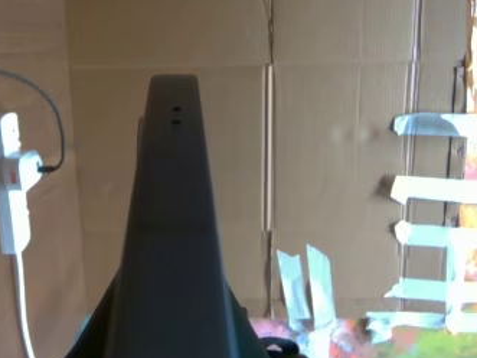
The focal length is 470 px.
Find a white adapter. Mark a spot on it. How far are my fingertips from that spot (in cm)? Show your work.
Where the fingertips would meet: at (173, 285), depth ≈ 9.5 cm
White adapter: at (15, 163), depth ≈ 64.6 cm
Ahead = object depth − fingertip depth = 64.6 − 9.5 = 55.1 cm
Right of the fingertips ≈ -22.4 cm
Down from the fingertips ≈ 2.8 cm
Straight-line distance = √(ahead² + right² + down²) = √(55.1² + (-22.4)² + 2.8²) = 59.5 cm
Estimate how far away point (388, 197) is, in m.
1.04
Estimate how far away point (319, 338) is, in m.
1.11
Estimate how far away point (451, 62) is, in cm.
97.5
